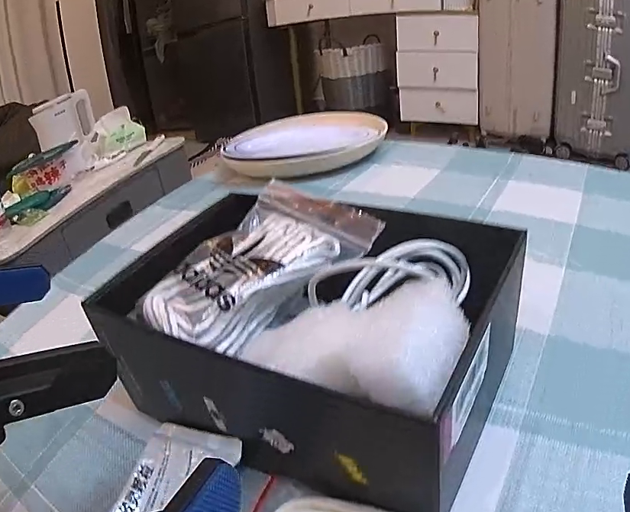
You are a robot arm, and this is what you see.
Operator: Checking: how far is the black box near (335, 425) from my camera right now? No need to be exact. Use a full sentence.
Robot: Relative to the camera, the black box near (335, 425) sits at a depth of 138 millimeters.
Operator: Checking: how far is the printed label near (159, 478) from my camera right now? No need to be exact. Use a full sentence.
Robot: Relative to the camera, the printed label near (159, 478) sits at a depth of 190 millimeters.
Operator: Checking: how far is the spot at (96, 279) from my camera right now? No need to be exact. Use a full sentence.
Robot: Relative to the camera, the spot at (96, 279) sits at a depth of 390 millimeters.
